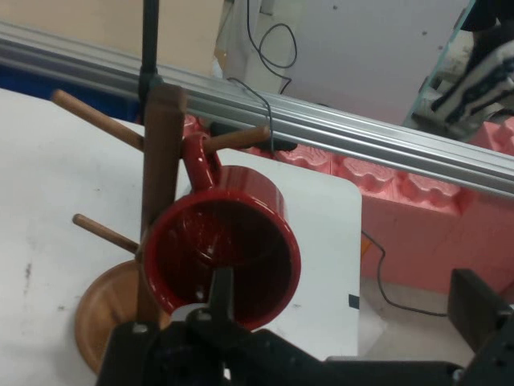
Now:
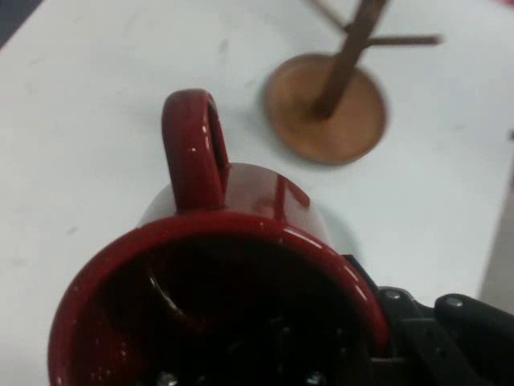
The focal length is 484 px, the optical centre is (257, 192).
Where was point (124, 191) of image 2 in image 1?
out of view
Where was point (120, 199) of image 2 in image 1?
out of view
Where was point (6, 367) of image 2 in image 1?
out of view
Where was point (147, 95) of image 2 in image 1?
out of view
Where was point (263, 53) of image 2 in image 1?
[73, 272]
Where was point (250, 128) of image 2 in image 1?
[59, 369]
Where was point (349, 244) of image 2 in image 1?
out of view
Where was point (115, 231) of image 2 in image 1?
out of view
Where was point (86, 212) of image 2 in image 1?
out of view
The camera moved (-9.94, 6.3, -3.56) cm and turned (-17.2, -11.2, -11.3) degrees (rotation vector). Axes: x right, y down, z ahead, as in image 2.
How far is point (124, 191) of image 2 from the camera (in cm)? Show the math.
Same point in image 1: out of view, so can't triangulate
Estimated depth ≈ 50.7 cm
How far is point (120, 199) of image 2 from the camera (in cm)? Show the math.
Same point in image 1: out of view, so can't triangulate
Estimated depth ≈ 50.3 cm
